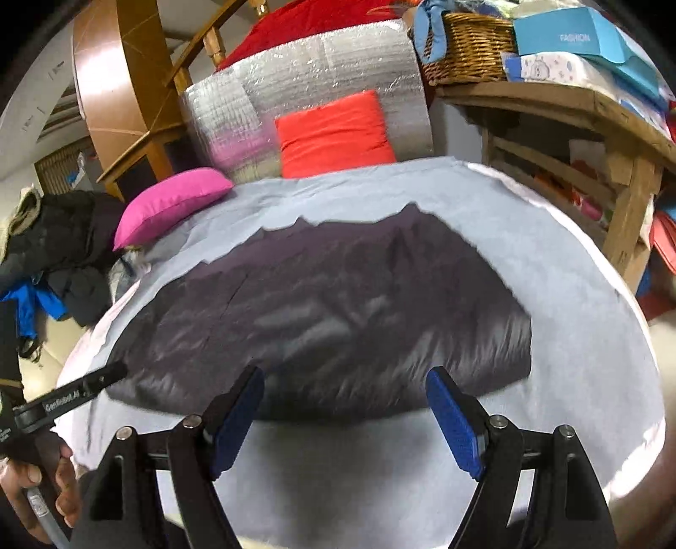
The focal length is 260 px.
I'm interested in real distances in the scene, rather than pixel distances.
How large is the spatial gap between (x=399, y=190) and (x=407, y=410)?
479 mm

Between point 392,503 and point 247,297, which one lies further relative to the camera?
point 247,297

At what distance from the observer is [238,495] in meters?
0.165

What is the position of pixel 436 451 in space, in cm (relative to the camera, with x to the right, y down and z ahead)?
(6.8, 11.0, 15.6)

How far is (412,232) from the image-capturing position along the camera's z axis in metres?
0.293

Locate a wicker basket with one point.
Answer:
(469, 47)

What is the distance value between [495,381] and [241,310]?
238 millimetres

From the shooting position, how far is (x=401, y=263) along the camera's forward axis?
250 mm

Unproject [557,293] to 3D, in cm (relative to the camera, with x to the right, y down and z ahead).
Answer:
(25.3, -0.6, 23.0)

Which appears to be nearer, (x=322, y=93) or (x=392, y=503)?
(x=392, y=503)

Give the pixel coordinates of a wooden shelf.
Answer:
[591,109]

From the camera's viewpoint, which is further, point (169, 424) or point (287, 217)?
point (287, 217)

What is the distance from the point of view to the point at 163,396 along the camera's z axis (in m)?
0.203

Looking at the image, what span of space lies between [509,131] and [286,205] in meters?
0.931

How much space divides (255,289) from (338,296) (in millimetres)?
101

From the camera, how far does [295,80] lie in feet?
2.376

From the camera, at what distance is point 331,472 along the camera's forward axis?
0.164m

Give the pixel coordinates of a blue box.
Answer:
(583, 33)

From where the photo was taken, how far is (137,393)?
213mm

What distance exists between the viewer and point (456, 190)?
47.4 centimetres
